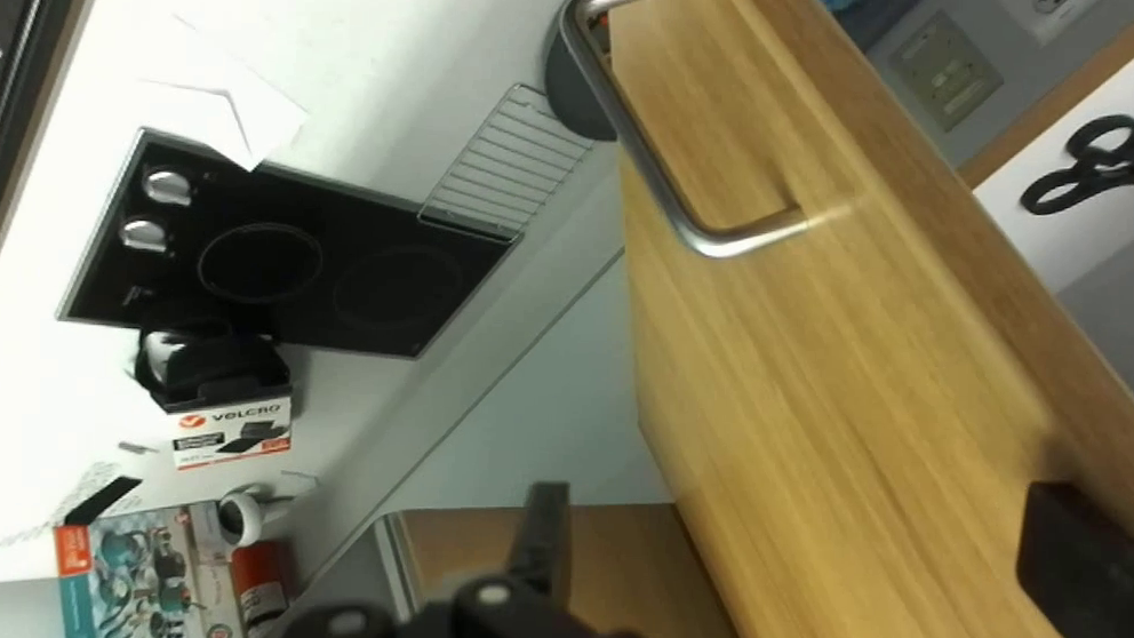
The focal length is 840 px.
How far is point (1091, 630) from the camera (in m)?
0.136
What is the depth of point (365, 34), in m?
0.842
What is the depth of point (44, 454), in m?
1.201
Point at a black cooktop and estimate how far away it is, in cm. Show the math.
Location: (302, 257)
Edges: (102, 223), (448, 319)
Size in pixels = sqrt((448 - 102)^2 + (319 - 223)^2) = 359 px
True size: about 47.1 cm
Distance = focal length * true size / size in pixels = 840 * 47.1 / 359 = 110.2 cm
